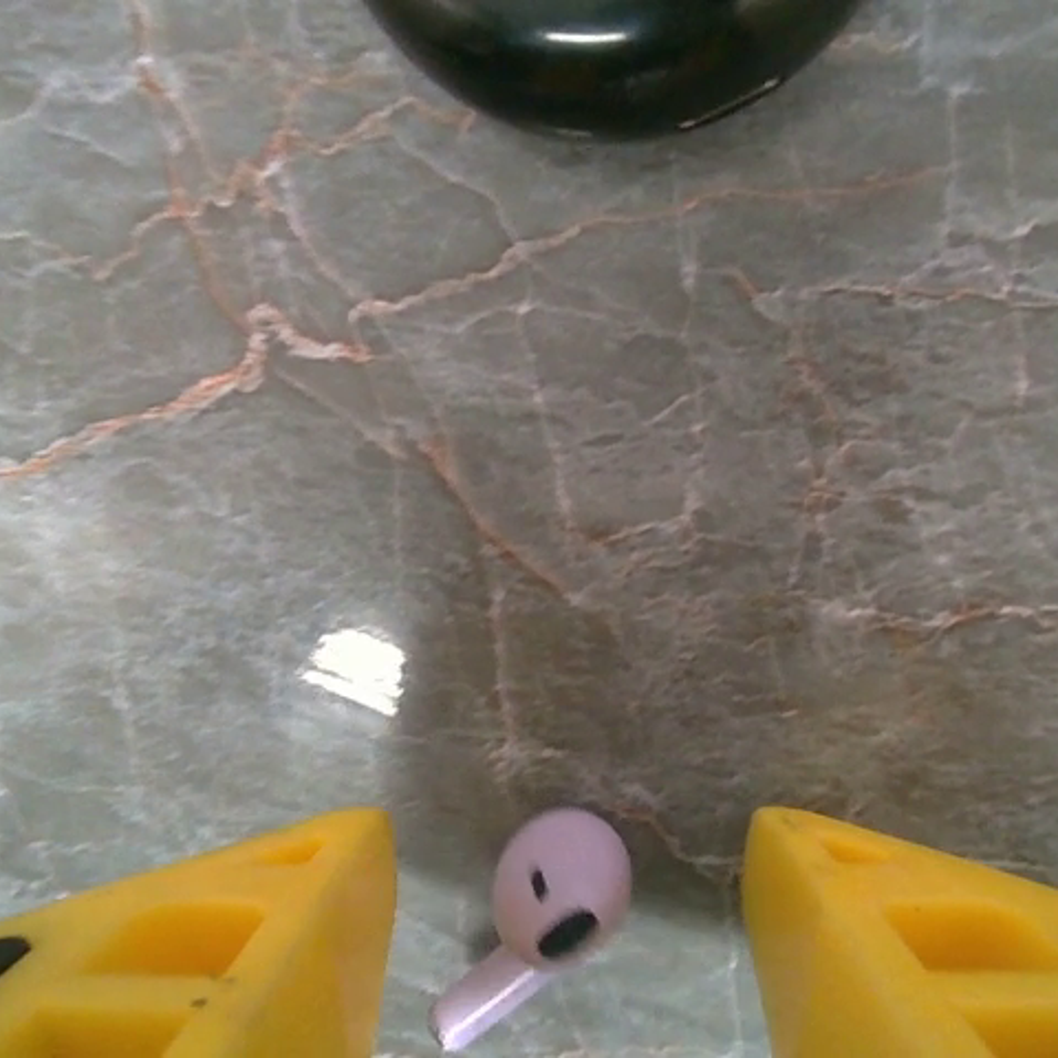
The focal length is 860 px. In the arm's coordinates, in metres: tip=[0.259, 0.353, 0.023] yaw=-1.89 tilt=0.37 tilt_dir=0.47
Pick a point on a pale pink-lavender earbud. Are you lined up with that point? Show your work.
Pale pink-lavender earbud: at (563, 882)
Where the gripper would land: (572, 845)
Error right in the picture ≈ 0.000 m
Error up in the picture ≈ -0.001 m
Picture right, in the arm's axes = (cos(yaw), sin(yaw)) = (cos(-1.89), sin(-1.89)) = (-0.314, -0.949)
Picture up, in the arm's axes = (-sin(yaw), cos(yaw)) = (0.949, -0.314)
Move = error right · picture right + error up · picture up = 0.000 · (-0.314, -0.949) + (-0.001) · (0.949, -0.314) = (-0.001, 0.000) m
Target = tip + move = (0.259, 0.353) + (-0.001, 0.000) = (0.258, 0.353) m
Distance to move = √((-0.001)² + 0.000²) = 0.001 m
Lined up (within 0.02 m)? 0.001 < 0.02, so yes
